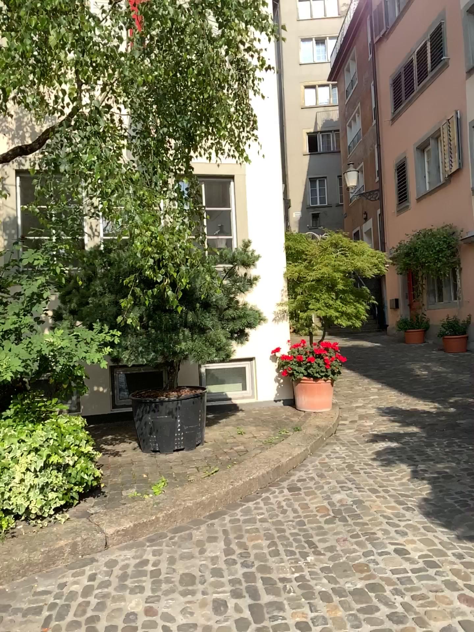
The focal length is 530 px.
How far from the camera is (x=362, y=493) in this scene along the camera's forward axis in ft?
12.6

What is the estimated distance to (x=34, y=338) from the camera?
3.69 meters

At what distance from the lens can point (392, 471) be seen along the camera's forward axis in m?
4.31

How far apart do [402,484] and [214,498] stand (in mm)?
1445

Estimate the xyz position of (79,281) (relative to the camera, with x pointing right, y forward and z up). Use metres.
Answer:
(-1.33, 4.43, 0.27)

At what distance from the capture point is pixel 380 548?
297 cm

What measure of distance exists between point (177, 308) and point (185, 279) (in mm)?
741

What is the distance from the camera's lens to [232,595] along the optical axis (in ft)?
8.45

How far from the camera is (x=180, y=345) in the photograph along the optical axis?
4551 millimetres

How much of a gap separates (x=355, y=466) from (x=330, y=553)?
5.21ft

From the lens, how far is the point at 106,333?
4.18 metres

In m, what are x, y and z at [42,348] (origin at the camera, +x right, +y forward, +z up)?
(-1.37, 3.67, -0.24)

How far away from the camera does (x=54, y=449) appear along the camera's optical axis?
11.4 feet

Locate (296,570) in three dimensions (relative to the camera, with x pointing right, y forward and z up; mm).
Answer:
(308, 2783, -1352)

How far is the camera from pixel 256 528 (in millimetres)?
3344
